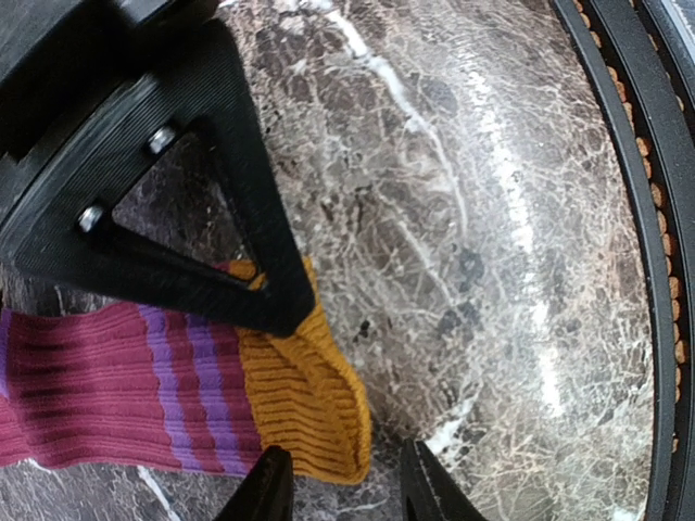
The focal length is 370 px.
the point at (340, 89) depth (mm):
116
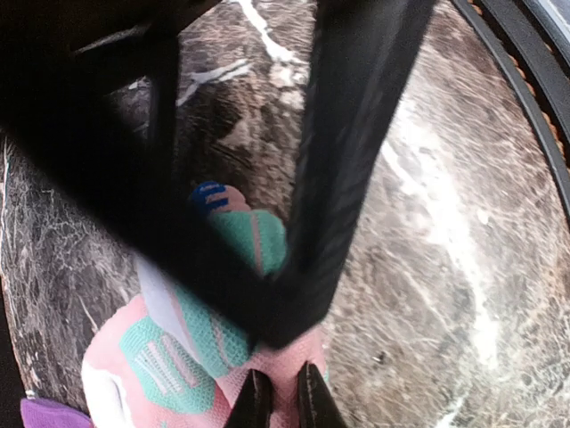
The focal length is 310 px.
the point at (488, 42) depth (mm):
105
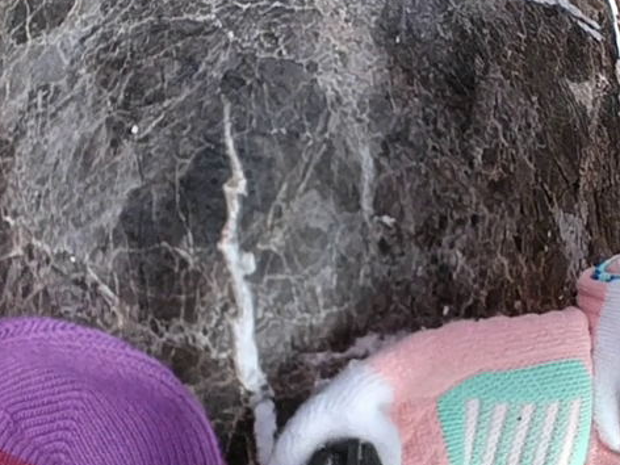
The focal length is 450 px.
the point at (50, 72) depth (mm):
90
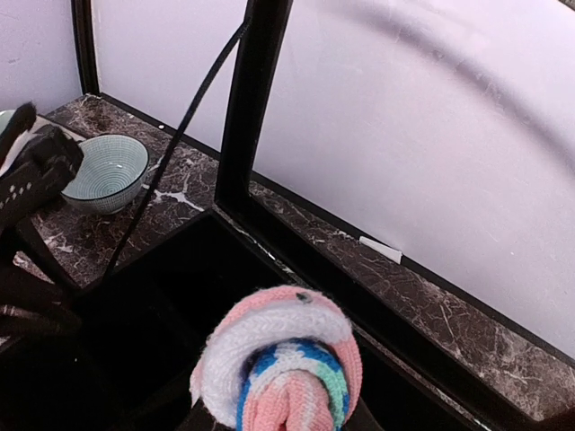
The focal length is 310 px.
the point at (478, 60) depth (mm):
212
